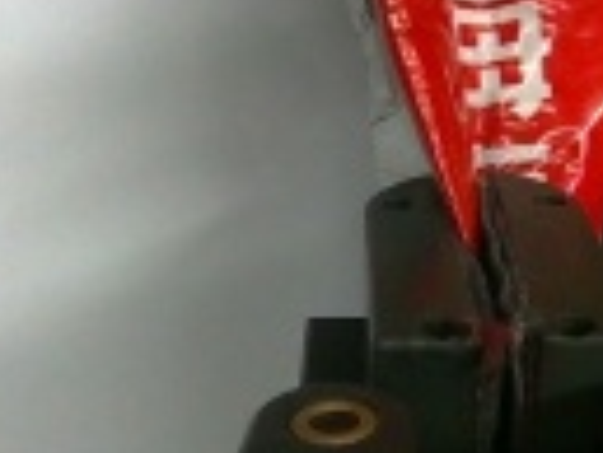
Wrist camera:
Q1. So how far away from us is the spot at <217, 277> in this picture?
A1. around 14.5 centimeters

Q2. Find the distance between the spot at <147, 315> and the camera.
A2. around 14.2 centimeters

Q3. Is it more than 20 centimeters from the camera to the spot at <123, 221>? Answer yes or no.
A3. no

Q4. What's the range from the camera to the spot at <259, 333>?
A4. around 14.2 centimeters

